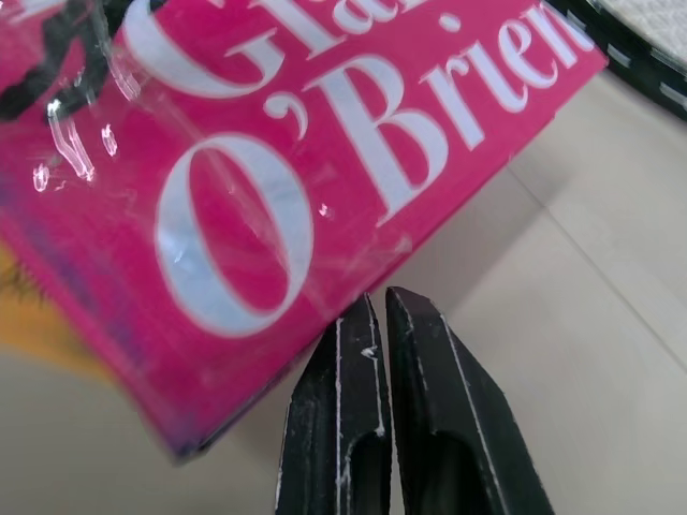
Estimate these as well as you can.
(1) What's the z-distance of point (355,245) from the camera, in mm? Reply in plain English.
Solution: The depth is 88 millimetres.
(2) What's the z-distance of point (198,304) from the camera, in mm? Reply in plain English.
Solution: The depth is 76 millimetres.
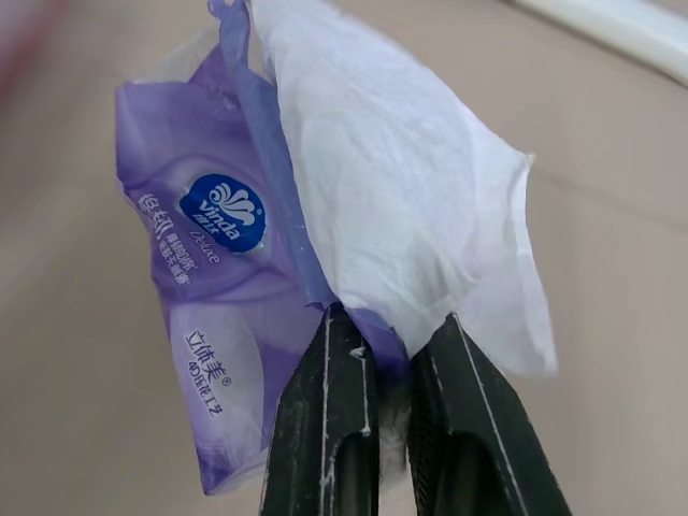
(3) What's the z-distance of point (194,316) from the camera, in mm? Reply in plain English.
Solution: The depth is 112 millimetres.
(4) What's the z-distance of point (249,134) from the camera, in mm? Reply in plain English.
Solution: The depth is 128 millimetres.
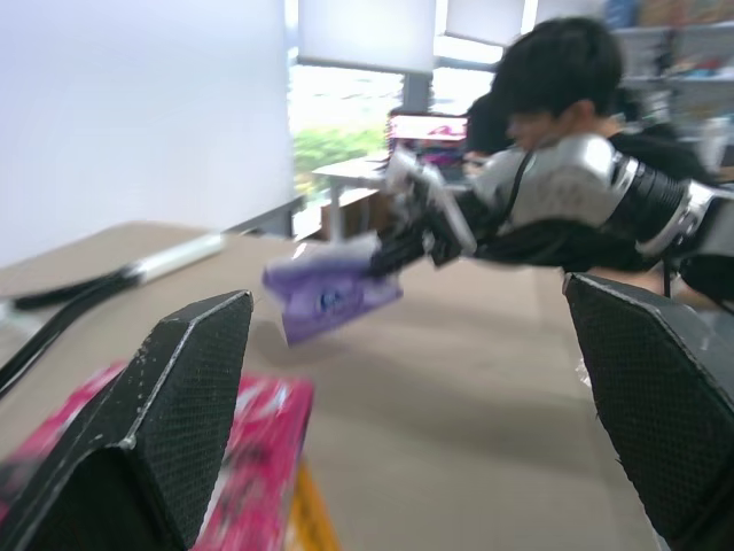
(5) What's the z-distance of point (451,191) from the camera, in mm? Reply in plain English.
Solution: The depth is 392 millimetres.
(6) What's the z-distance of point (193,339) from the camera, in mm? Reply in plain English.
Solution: The depth is 71 millimetres.
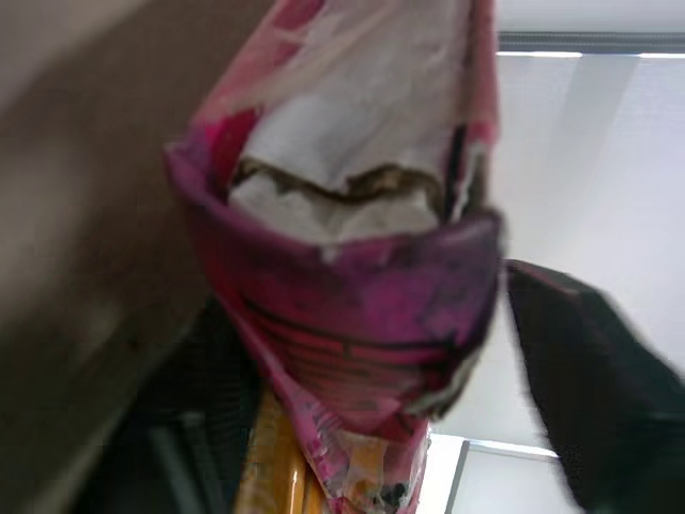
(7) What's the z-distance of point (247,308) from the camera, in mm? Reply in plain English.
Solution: The depth is 64 millimetres.
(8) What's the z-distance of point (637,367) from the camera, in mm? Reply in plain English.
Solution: The depth is 64 millimetres.
